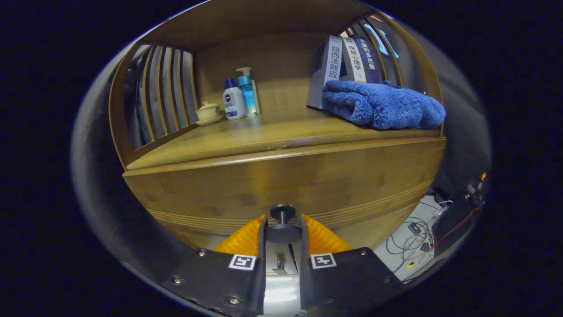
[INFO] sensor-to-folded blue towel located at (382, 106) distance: 107 mm
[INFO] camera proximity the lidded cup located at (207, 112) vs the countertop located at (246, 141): the countertop
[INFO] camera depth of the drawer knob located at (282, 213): 135 mm
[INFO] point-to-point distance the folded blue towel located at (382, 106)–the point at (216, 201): 204 mm
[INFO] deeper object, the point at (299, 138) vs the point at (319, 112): the point at (319, 112)
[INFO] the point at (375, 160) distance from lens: 123 mm
